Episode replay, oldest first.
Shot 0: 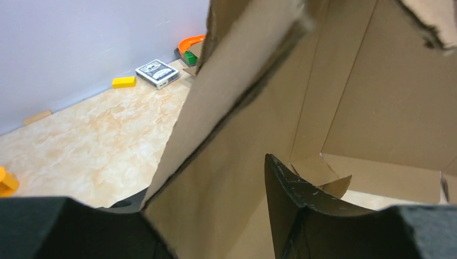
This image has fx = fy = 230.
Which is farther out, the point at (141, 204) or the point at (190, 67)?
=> point at (190, 67)
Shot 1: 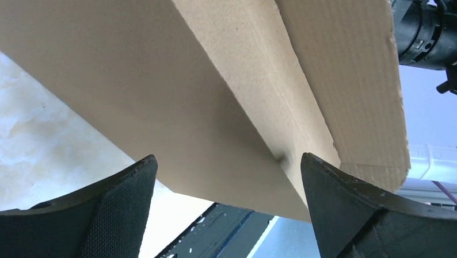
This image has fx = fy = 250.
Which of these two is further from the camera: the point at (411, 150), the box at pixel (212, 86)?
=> point at (411, 150)
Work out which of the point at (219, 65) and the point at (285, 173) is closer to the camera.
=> point at (219, 65)
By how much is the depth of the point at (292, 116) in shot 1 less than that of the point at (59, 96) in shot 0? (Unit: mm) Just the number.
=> 352
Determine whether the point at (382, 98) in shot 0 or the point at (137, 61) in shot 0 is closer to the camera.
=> point at (382, 98) in shot 0
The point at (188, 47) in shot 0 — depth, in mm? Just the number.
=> 621
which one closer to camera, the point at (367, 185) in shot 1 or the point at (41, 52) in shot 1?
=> point at (367, 185) in shot 1
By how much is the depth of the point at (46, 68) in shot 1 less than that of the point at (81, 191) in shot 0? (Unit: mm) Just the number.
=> 184
